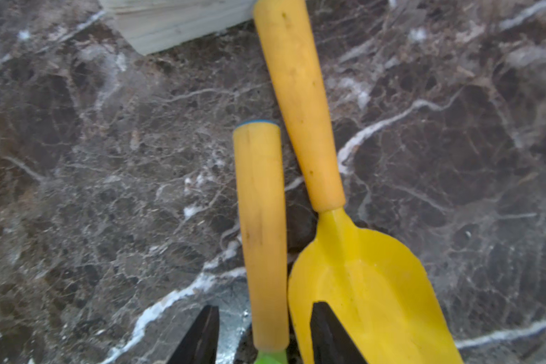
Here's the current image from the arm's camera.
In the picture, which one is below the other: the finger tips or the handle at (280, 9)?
the finger tips

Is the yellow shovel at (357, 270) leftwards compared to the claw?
no

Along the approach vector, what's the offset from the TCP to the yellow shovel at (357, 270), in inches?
1.1in

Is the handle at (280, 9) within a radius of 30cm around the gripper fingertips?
yes

